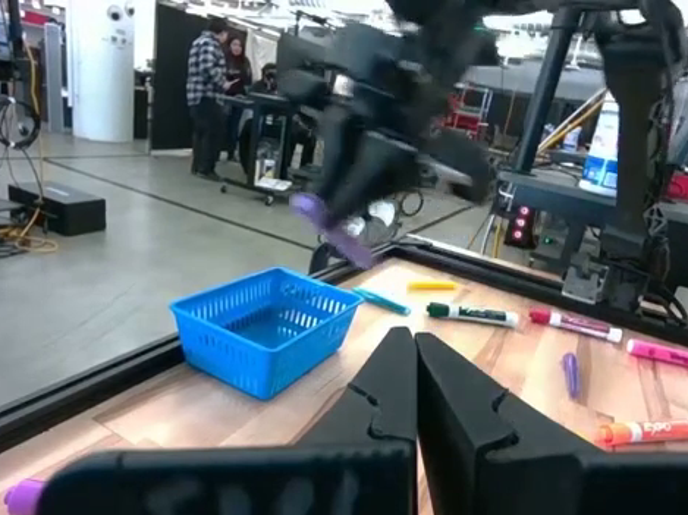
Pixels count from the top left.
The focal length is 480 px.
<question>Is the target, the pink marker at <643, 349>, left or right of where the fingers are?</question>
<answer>right</answer>
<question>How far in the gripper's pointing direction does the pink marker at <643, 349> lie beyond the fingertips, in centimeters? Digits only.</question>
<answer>31.8</answer>
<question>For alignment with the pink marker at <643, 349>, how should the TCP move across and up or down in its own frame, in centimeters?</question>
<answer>25.5 to the right / 18.1 down</answer>
